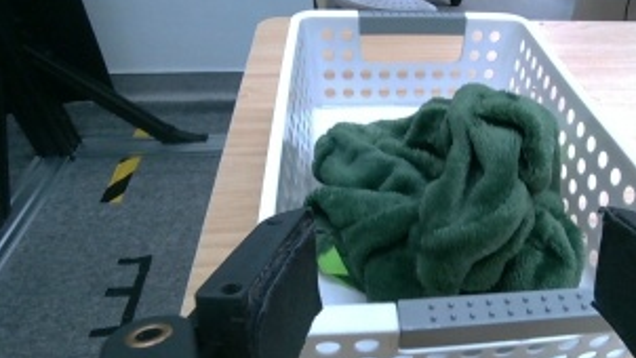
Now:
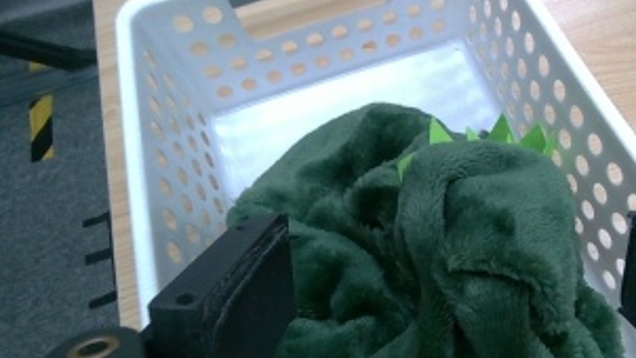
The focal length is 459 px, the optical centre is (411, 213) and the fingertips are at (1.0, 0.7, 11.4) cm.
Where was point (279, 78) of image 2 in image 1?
[368, 95]
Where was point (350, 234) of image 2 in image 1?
[403, 156]
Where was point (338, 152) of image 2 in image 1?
[403, 120]
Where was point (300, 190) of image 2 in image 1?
[374, 130]
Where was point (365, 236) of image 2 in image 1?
[414, 156]
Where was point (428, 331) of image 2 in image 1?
[454, 157]
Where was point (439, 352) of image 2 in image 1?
[458, 167]
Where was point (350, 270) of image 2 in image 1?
[398, 168]
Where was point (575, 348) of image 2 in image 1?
[549, 225]
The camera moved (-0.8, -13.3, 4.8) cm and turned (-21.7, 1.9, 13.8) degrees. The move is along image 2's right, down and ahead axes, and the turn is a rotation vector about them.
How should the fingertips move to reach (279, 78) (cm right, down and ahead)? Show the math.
Match in image 1: (368, 95)
Lens distortion: small
Corrected for the turn = (368, 95) rotated by (21.7, -1.9, -13.8) degrees = (287, -101)
Parallax in y = -101 − 78 = -179 px
Pixels from centre = -101 − 213 = -314 px
Depth = (focal length × move down − pixels from centre × move ahead) / parallax = (459 × (-13.3) − (-314) × 4.8) / (-179) = (-6104.7 − (-1507.2)) / (-179) = -4597.5 / (-179) = 25.7 cm
Right of the camera = (x − centre x) × depth / focal length = (279 − 411) × 25.7 / 459 = -7.4 cm
Down from the camera = (y − centre y) × depth / focal length = (78 − 213) × 25.7 / 459 = -7.6 cm
From the fingertips = (right, down, depth) − fingertips = (-7.4, -7.6, 25.7) − (1.0, 0.7, 11.4) = (-8.4, -8.3, 14.3) cm
Between the fingers? no
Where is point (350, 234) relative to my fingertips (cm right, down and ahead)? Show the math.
Match in image 1: (403, 156)
Lens distortion: small
Corrected for the turn = (403, 156) rotated by (21.7, -1.9, -13.8) degrees = (348, -31)
Parallax in y = -31 − 234 = -265 px
Pixels from centre = -31 − 213 = -244 px
Depth = (focal length × move down − pixels from centre × move ahead) / parallax = (459 × (-13.3) − (-244) × 4.8) / (-265) = (-6104.7 − (-1171.2)) / (-265) = -4933.5 / (-265) = 18.6 cm
Right of the camera = (x − centre x) × depth / focal length = (350 − 411) × 18.6 / 459 = -2.5 cm
Down from the camera = (y − centre y) × depth / focal length = (234 − 213) × 18.6 / 459 = 0.9 cm
From the fingertips = (right, down, depth) − fingertips = (-2.5, 0.9, 18.6) − (1.0, 0.7, 11.4) = (-3.5, 0.2, 7.2) cm
Between the fingers? no
